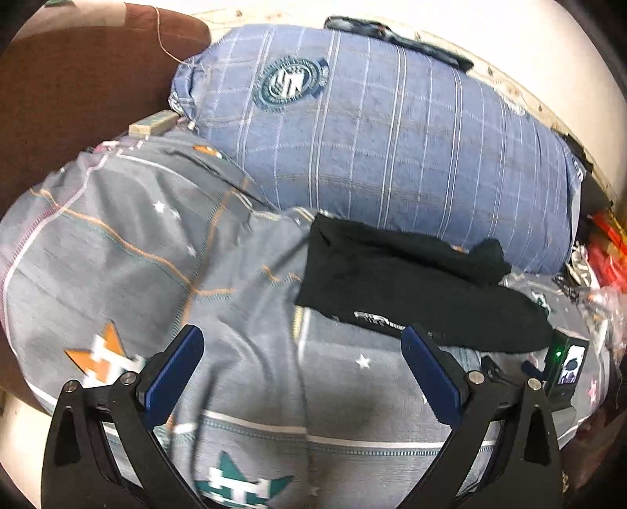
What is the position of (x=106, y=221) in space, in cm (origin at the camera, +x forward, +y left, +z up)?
(20.4, 22.6, 4.1)

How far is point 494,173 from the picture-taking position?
0.40 metres

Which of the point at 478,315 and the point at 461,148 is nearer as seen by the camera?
the point at 478,315

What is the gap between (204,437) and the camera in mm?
158

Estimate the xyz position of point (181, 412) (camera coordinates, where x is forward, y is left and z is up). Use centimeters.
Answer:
(17.0, 11.5, -14.5)

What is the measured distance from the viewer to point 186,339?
90 mm

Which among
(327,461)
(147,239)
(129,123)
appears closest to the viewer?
(327,461)

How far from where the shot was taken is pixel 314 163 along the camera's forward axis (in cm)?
44.7

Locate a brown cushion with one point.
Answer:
[78, 98]

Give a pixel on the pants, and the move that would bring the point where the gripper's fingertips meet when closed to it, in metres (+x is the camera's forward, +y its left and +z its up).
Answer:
(412, 286), offset (0.188, -0.153, -0.006)

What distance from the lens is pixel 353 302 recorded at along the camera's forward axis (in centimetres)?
29.6

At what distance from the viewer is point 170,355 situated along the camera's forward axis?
0.08 m

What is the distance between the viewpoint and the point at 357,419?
0.19m

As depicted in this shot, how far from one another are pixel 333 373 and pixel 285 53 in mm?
581

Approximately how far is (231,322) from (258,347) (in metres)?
0.05

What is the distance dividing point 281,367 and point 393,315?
0.490ft

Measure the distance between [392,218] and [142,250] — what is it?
44.0cm

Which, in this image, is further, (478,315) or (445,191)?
(445,191)

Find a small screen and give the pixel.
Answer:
[568, 368]

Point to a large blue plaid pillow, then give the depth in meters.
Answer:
(372, 137), 0.420 meters

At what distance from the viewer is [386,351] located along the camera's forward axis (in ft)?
0.81
